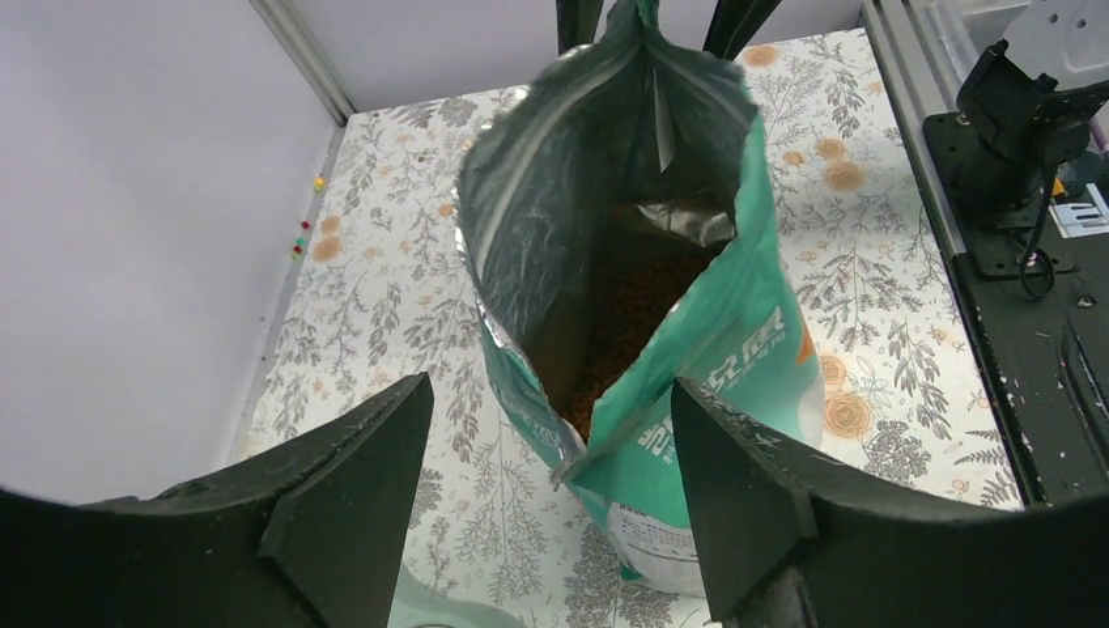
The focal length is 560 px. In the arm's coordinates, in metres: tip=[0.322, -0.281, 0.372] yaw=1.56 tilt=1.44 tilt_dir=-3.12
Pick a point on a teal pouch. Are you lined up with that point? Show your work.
Teal pouch: at (629, 138)
Spot straight below the gripper: (672, 576)
Gap right in the image ≈ 0.026 m (as if seen from straight overhead; perspective puts the point's pixel left of the landing spot)
Gap up in the image ≈ 0.120 m
Image right, in the arm's axes = (cos(yaw), sin(yaw)) = (cos(1.56), sin(1.56)) = (0.011, 1.000)
Image up, in the arm's axes = (-sin(yaw), cos(yaw)) = (-1.000, 0.011)
Move = gap right × image right + gap up × image up = 0.026 × (0.011, 1.000) + 0.120 × (-1.000, 0.011) = (-0.120, 0.027) m
Goal = tip + move = (0.322, -0.281) + (-0.120, 0.027) = (0.202, -0.254) m
Distance to move = √((-0.120)² + 0.027²) = 0.123 m
Lined up (within 0.02 m)? 0.123 ≥ 0.02, so no
